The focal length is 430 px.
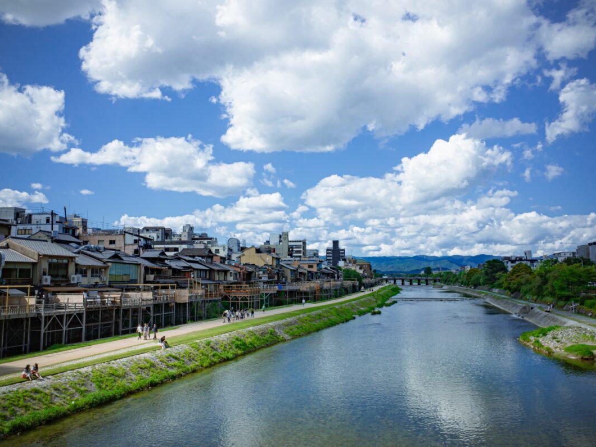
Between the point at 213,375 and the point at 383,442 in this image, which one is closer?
the point at 383,442

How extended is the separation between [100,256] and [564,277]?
72.2m

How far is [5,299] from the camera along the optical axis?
33.0m

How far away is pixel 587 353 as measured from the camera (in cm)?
3955

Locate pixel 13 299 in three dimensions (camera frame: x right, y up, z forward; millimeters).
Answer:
(-22717, -6114, 34489)

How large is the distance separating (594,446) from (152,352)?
2888 centimetres

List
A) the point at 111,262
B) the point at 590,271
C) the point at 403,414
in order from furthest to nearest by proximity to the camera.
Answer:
the point at 590,271, the point at 111,262, the point at 403,414

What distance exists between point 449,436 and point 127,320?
116ft

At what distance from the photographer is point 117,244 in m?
75.3

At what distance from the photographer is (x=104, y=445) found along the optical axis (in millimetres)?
20279

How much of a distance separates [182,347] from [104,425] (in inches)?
567

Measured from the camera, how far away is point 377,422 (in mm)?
23838

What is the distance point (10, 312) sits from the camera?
30855 millimetres

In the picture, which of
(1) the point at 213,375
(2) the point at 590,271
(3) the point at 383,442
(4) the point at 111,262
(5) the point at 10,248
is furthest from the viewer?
(2) the point at 590,271

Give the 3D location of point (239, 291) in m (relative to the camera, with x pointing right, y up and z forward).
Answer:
(-9.45, -11.06, 69.97)

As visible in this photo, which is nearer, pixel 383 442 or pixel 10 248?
pixel 383 442

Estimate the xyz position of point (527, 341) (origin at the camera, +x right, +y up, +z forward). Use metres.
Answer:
(26.31, -13.49, 49.33)

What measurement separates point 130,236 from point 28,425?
56.9 m

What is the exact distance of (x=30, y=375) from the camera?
2435 centimetres

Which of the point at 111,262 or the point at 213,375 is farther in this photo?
the point at 111,262

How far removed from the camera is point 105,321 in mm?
41534

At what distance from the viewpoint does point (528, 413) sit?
25273 millimetres

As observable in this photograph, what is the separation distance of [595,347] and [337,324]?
123 feet
